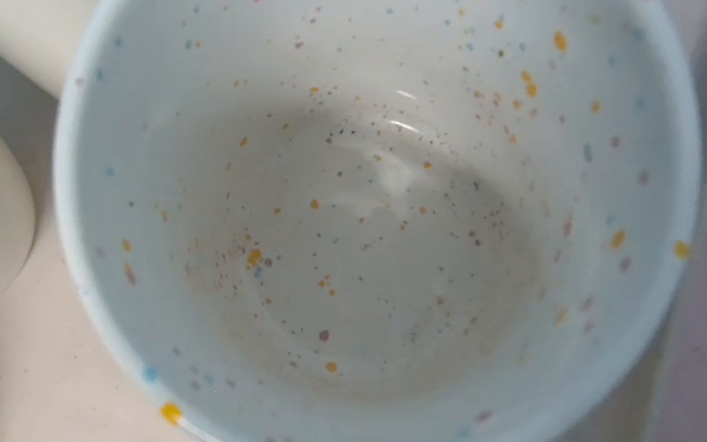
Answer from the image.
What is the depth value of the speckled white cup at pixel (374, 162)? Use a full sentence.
The speckled white cup at pixel (374, 162) has a depth from the camera of 15.7 cm.

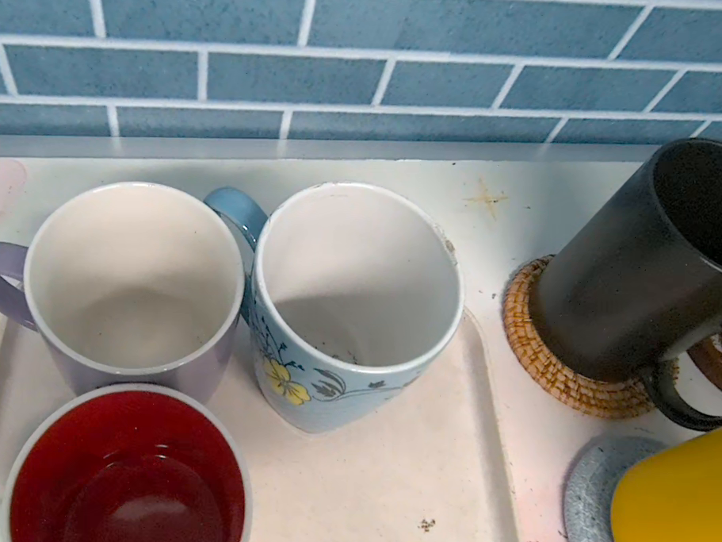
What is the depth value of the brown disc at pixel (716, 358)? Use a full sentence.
The brown disc at pixel (716, 358) has a depth from the camera of 37.6 cm.

